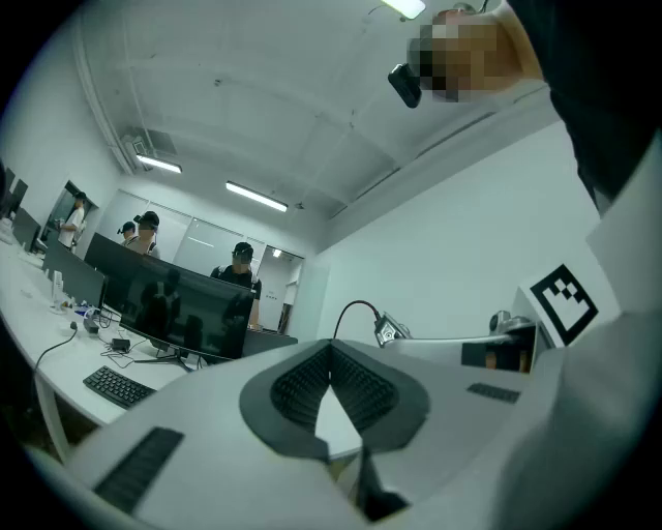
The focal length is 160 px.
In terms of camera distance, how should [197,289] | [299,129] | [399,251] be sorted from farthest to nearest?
1. [299,129]
2. [399,251]
3. [197,289]

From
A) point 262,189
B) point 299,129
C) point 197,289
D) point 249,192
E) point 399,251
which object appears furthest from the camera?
point 262,189

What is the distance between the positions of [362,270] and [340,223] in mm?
1780

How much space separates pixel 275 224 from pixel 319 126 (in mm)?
2175

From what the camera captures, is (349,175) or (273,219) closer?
(349,175)

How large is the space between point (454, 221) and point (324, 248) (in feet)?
9.86

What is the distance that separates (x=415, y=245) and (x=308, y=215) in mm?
2970

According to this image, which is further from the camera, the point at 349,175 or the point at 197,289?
the point at 349,175

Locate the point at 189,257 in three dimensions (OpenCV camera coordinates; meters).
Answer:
(-2.753, -0.133, 2.435)

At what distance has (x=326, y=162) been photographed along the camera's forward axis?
2.04 m

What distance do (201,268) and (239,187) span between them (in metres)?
1.71

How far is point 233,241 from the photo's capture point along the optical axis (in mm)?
2907

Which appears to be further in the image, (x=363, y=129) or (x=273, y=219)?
(x=273, y=219)

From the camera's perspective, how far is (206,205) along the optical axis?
2.68 m

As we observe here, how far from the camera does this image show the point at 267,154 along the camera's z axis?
245.0 cm

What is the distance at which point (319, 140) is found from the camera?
2.11 meters

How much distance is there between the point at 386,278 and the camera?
156.4cm

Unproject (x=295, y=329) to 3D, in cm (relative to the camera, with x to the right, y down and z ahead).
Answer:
(-77.4, 142.9, 319.7)

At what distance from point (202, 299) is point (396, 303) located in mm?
1427

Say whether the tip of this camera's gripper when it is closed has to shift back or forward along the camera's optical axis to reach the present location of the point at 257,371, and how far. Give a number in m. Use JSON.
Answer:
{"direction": "back", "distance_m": 0.049}

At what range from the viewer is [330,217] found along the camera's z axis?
4046 mm

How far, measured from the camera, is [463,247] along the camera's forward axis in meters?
0.95

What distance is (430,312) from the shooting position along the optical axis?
1.04 meters

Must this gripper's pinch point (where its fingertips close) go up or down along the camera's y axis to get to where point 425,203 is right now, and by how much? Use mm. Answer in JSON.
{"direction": "up", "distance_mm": 674}

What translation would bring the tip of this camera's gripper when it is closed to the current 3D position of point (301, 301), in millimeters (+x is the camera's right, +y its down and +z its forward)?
(-669, 795, 3304)

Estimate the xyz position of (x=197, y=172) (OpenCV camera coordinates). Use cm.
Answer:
(-302.2, -207.4, 257.2)

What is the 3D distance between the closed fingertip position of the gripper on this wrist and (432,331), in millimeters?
1210
